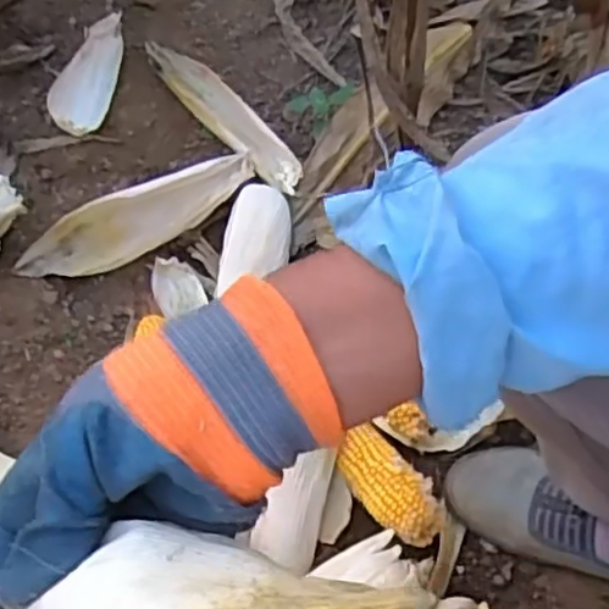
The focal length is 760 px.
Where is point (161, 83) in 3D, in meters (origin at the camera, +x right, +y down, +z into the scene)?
(-0.175, -0.267, 0.917)

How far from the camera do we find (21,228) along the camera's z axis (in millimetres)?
803

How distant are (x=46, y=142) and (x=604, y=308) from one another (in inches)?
28.56

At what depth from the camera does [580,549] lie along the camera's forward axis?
2.045 ft

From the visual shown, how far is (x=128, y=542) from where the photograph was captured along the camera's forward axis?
0.807 feet

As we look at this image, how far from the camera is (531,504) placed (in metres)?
0.66

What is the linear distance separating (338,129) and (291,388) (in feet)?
2.17

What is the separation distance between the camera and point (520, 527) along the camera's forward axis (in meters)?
0.65

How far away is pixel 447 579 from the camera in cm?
64.4

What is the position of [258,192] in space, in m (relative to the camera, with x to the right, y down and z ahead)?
(-0.053, -0.125, 0.848)

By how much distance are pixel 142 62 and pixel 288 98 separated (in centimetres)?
18.6

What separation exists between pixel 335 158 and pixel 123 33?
12.46 inches

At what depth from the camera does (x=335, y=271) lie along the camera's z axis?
27.3cm

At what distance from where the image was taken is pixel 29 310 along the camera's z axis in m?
0.76

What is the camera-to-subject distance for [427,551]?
66.0cm

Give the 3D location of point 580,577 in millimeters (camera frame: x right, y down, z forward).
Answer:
(232, 231, 661)

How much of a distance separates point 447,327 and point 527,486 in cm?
44.6

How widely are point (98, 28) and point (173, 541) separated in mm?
811
